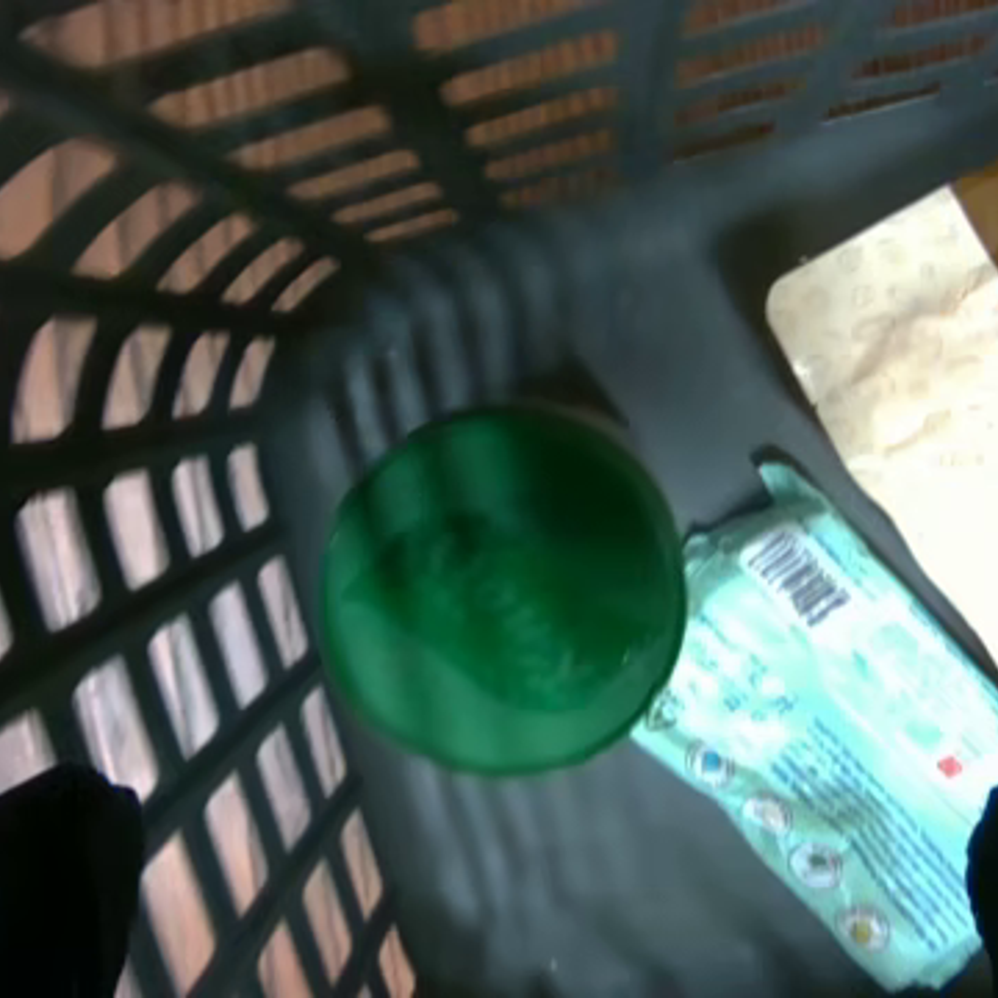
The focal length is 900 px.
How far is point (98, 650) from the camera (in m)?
0.160
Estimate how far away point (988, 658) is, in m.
0.221
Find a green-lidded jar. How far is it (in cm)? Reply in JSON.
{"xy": [505, 597], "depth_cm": 16.1}
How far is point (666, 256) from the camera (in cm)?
22.4
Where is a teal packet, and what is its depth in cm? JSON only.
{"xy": [833, 722], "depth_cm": 23.0}
